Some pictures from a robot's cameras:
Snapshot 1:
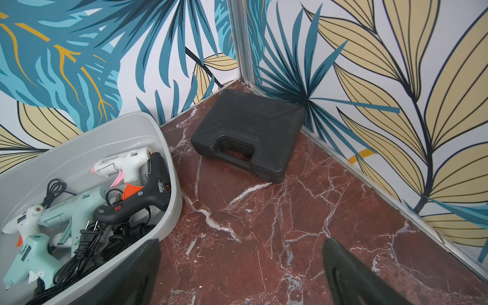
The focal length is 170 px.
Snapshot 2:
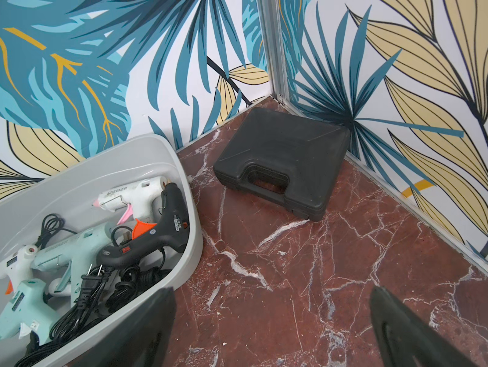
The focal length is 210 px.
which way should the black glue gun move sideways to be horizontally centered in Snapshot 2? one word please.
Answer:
Right.
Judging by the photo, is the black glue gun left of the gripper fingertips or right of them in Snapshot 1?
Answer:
Left.
